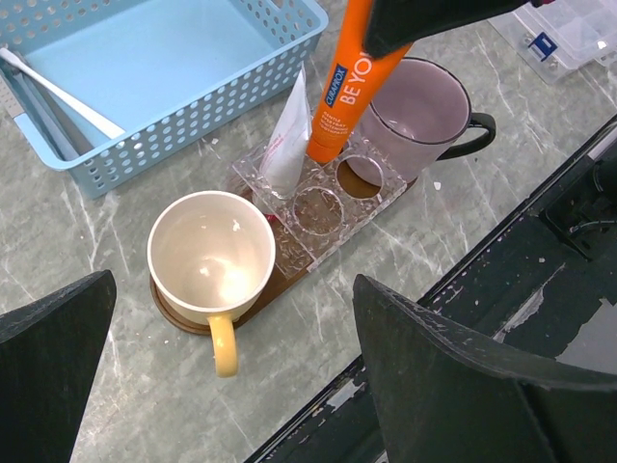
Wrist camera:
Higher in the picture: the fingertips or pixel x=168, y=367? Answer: the fingertips
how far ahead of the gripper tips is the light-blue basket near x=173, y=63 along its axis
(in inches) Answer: ~14.2 inches
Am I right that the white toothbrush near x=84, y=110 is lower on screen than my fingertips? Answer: no
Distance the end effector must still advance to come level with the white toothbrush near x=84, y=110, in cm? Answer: ~27.9 centimetres
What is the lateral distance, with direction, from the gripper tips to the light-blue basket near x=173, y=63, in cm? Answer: 8.3 centimetres left
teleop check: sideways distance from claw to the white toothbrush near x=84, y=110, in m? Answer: 0.164 metres left
